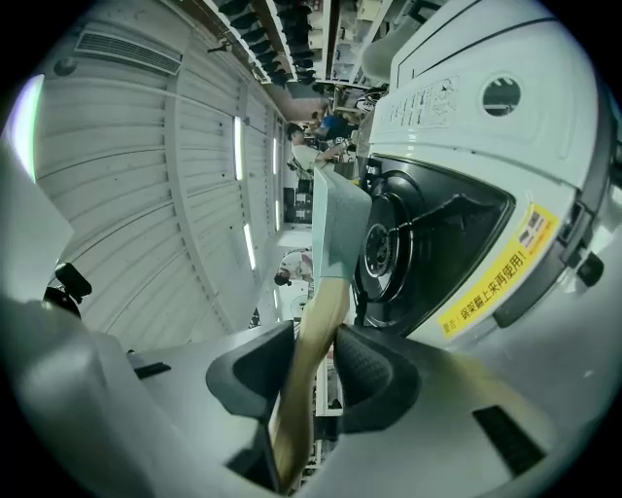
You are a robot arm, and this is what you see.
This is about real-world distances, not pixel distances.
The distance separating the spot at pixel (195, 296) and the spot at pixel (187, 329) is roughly 0.61 m.
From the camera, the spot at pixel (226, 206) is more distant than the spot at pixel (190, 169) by 1.27 m.
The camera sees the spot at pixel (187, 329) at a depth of 1.89 m.
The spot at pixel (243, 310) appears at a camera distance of 4.19 m.
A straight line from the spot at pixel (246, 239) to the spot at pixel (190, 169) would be 1.94 m long.
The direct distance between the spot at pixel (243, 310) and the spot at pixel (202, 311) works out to 1.95 m.
